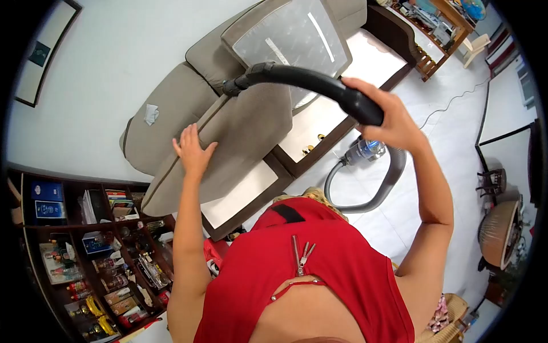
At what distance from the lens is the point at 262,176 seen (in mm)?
1208

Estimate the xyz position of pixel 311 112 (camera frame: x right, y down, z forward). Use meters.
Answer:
(0.276, -0.367, 1.250)

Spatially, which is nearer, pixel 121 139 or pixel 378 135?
pixel 378 135

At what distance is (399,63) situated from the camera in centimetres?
112.4

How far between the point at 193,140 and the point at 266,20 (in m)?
0.760

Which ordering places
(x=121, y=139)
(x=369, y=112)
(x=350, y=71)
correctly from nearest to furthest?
(x=369, y=112) < (x=121, y=139) < (x=350, y=71)

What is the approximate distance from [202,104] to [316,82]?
87.3 cm

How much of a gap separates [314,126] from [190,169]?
3.243 ft

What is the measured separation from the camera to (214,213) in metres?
1.278

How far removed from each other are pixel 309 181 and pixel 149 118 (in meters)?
1.223

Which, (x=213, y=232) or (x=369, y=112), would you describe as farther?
(x=213, y=232)

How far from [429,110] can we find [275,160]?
1801mm

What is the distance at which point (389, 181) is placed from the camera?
424mm

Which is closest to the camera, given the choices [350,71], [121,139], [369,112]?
[369,112]

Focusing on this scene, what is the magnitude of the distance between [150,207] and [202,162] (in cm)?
32.6

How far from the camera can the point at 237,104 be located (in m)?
0.489

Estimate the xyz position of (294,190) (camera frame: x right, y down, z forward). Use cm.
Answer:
(14.7, 20.9, 130.2)

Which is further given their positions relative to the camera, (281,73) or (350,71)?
(350,71)

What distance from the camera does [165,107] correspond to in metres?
0.888

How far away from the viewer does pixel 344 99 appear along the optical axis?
234 millimetres

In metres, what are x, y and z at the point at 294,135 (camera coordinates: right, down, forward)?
(0.140, -0.189, 1.253)

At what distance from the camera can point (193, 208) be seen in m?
0.418

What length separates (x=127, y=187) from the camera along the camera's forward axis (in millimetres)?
1230
